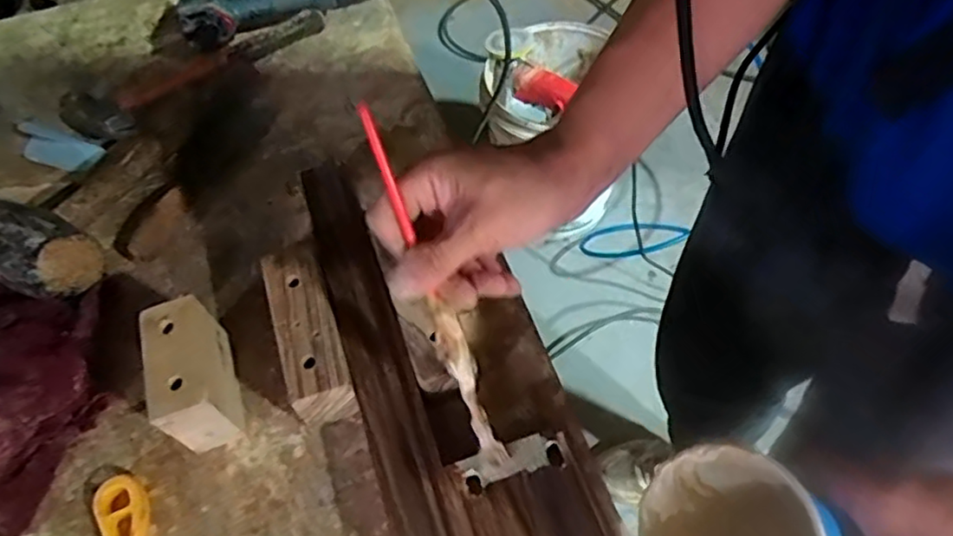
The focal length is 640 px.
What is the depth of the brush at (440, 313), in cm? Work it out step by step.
Opposite edges: (358, 103), (497, 464)
Physical span parallel to the image plane ≈ 24.1 cm
Span in the image = sqrt((497 - 358)^2 + (464 - 103)^2) = 387 px
Distance = focal length * physical span / span in the image = 640 * 24.1 / 387 = 39.9 cm
